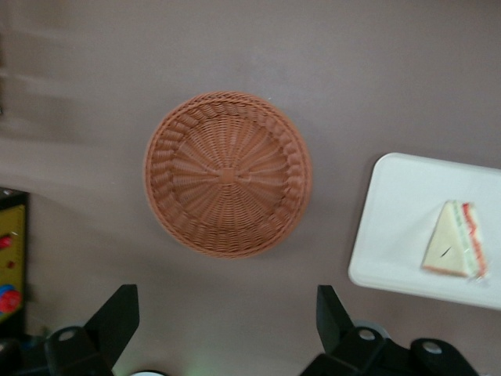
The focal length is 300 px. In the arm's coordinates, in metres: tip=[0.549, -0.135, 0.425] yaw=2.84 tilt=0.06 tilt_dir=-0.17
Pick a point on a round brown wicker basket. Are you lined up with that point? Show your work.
Round brown wicker basket: at (228, 166)
Where the gripper would land: (258, 181)
Error right in the image ≈ -0.054 m
Error up in the image ≈ 0.029 m
Image right, in the arm's axes = (cos(yaw), sin(yaw)) = (cos(2.84), sin(2.84)) = (-0.955, 0.297)
Image up, in the arm's axes = (-sin(yaw), cos(yaw)) = (-0.297, -0.955)
Move = error right · image right + error up · image up = -0.054 · (-0.955, 0.297) + 0.029 · (-0.297, -0.955) = (0.043, -0.044) m
Goal = tip + move = (0.549, -0.135) + (0.043, -0.044) = (0.592, -0.179) m
Distance to move = √(0.043² + (-0.044)²) = 0.062 m
Lined up (within 0.02 m)? 0.062 ≥ 0.02, so no
